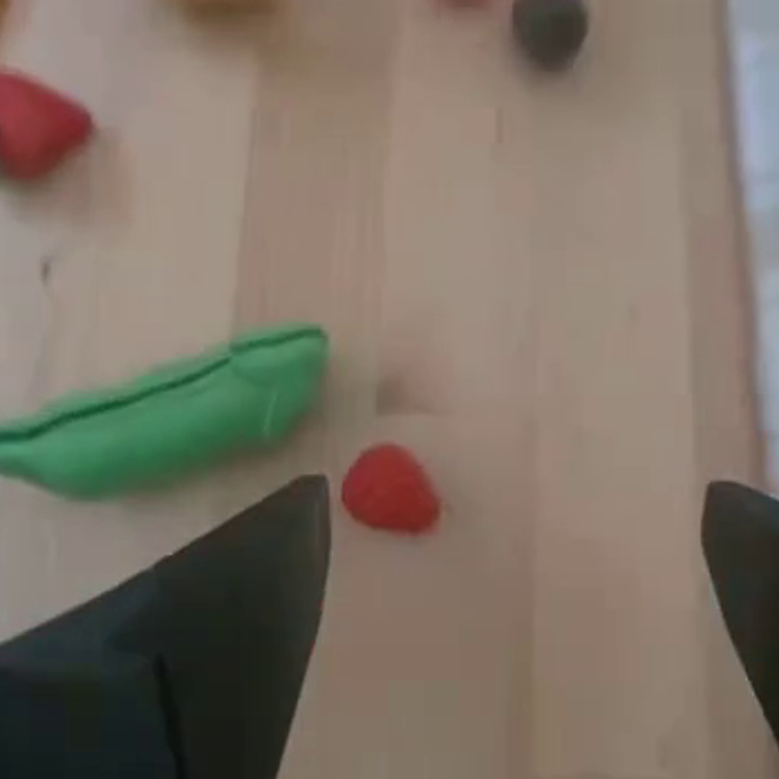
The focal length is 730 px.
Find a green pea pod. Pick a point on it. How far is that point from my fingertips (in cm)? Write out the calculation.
Where the fingertips would meet: at (526, 519), depth ≈ 10.9 cm
Green pea pod: at (113, 439), depth ≈ 19.7 cm
Ahead = object depth - fingertip depth = 19.7 - 10.9 = 8.8 cm
Right of the fingertips ≈ -10.4 cm
Down from the fingertips ≈ -0.7 cm
Distance = √(ahead² + right² + down²) = √(8.8² + (-10.4)² + (-0.7)²) = 13.6 cm
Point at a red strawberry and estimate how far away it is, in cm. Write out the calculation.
Pixel: (386, 493)
Opposite edges: (347, 476), (438, 499)
Apparent size = √((438 - 347)² + (499 - 476)²) = 94 px
Physical size ≈ 2.7 cm
Distance from the camera = focal length · physical size / apparent size = 730 · 2.7 / 94 = 21.0 cm
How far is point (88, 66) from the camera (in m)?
0.271
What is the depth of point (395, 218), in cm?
24.3
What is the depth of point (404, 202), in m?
0.244
